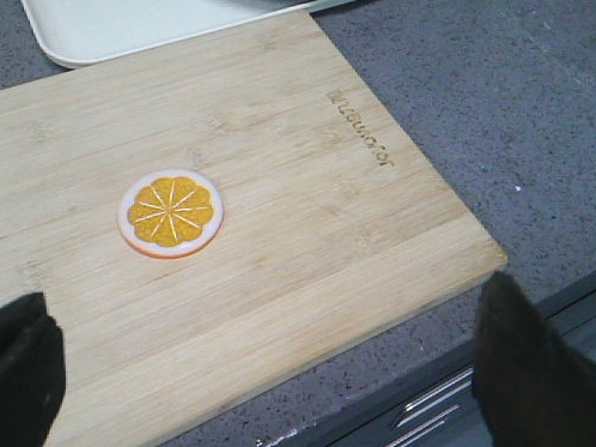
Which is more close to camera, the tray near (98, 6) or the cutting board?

the cutting board

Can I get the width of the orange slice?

2.2 inches

